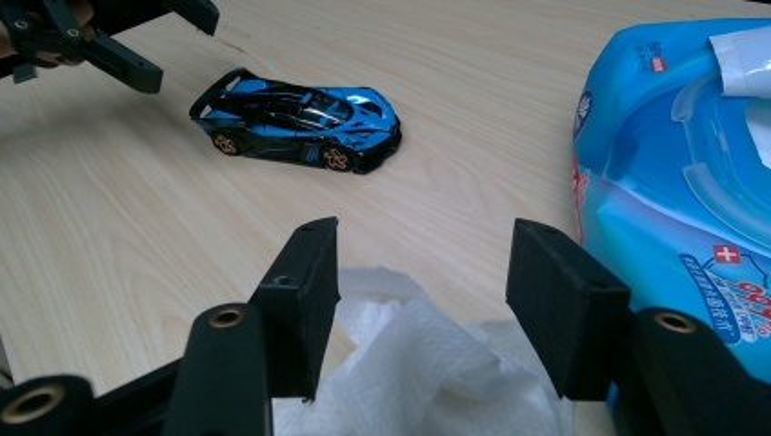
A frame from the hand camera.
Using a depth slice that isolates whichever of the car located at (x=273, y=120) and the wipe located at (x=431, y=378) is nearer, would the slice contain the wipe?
yes

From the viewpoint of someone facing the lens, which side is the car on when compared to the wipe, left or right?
right

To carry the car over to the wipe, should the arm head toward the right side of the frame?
yes

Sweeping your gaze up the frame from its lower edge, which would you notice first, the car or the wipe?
the wipe

